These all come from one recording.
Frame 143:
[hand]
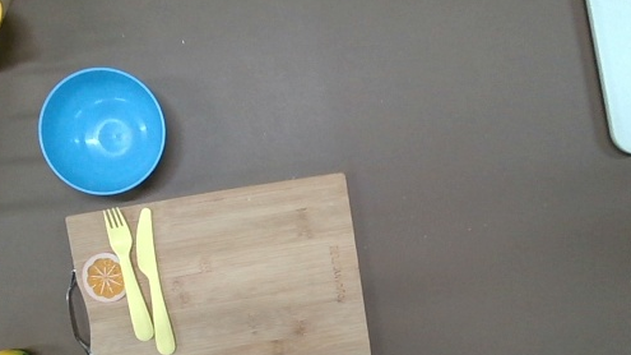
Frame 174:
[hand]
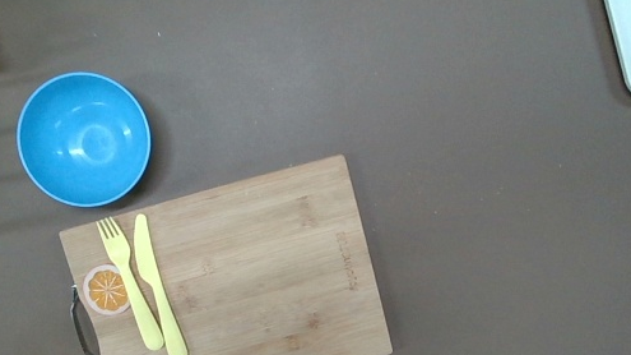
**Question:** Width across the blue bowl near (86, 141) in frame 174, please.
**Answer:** 0.136 metres.

